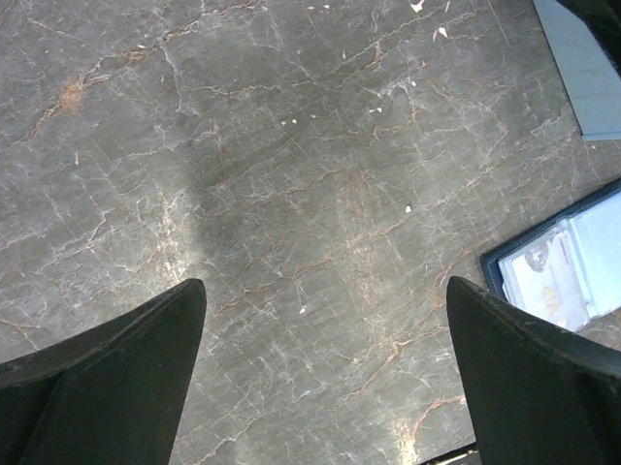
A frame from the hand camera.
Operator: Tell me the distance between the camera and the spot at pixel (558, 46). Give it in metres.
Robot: ~0.301 m.
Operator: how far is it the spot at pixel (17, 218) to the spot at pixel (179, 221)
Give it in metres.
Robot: ~0.093 m.
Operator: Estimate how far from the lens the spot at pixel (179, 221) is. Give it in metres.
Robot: ~0.278 m.
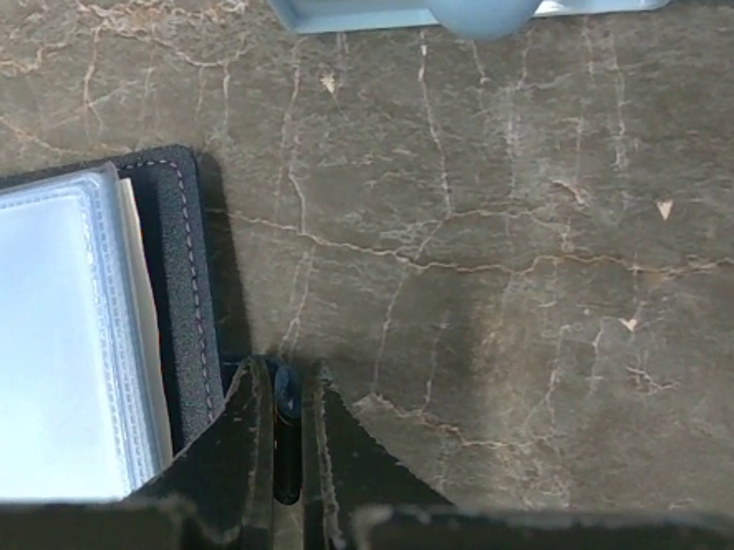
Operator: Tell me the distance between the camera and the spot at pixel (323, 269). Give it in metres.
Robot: ~0.152 m.
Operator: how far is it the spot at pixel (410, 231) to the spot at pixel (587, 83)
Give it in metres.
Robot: ~0.046 m.
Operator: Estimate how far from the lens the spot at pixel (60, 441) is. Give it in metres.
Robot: ~0.144 m.
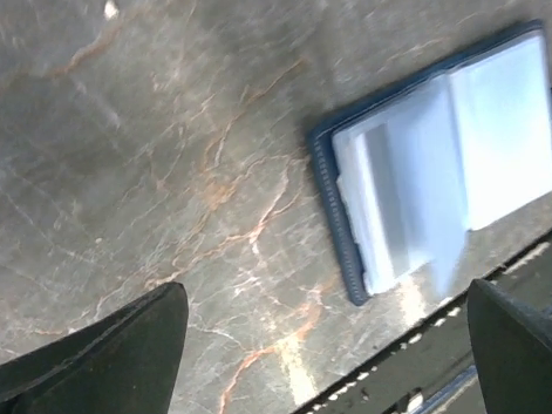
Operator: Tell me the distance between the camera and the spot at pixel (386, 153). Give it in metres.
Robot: ~0.237 m.
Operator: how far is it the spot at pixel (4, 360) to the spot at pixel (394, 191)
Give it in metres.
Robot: ~0.179 m.
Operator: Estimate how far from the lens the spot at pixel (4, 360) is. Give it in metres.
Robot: ~0.197 m.
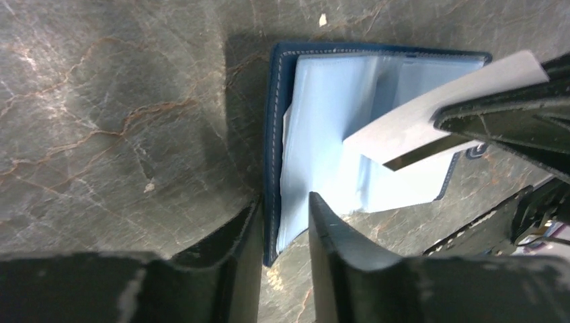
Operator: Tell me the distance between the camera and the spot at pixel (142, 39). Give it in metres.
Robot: ~0.102 m.
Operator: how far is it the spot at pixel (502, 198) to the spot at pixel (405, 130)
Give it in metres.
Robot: ~0.256 m.
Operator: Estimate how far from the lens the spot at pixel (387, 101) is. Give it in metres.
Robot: ~0.162 m.
